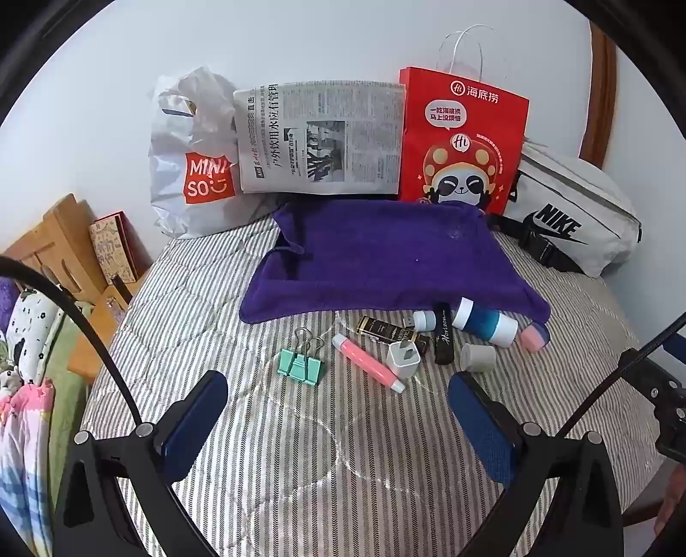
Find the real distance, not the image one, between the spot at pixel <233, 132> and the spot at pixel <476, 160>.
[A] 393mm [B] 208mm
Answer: [A] 393mm
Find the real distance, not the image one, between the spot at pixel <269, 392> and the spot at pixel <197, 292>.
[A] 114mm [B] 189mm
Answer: [B] 189mm
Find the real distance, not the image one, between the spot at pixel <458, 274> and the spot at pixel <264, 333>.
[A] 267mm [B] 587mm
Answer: [A] 267mm
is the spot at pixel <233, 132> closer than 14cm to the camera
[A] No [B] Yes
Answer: [A] No
